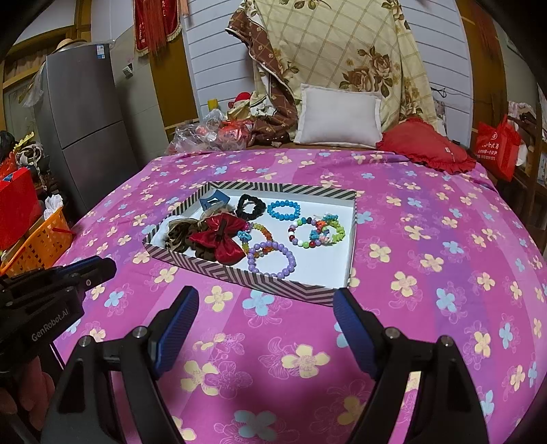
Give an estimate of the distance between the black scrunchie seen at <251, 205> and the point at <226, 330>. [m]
0.270 m

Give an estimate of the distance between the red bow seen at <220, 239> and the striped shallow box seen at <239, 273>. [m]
0.082 m

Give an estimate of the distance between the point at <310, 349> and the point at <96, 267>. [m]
0.217 m

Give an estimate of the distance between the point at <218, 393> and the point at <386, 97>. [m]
1.224 m

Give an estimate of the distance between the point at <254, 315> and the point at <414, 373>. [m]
0.199 m

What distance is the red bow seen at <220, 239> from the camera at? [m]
0.312 m

